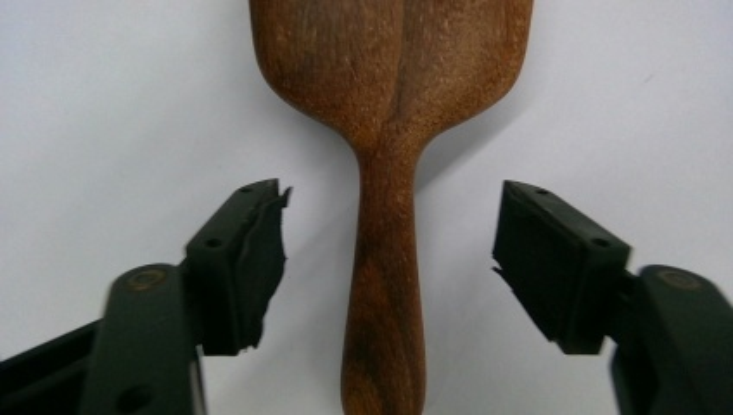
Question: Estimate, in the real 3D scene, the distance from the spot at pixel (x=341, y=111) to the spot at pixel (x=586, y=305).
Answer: About 0.079 m apart.

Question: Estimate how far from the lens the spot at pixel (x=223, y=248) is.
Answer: About 0.069 m from the camera.

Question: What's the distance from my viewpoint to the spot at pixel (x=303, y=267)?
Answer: Roughly 0.147 m from the viewpoint.

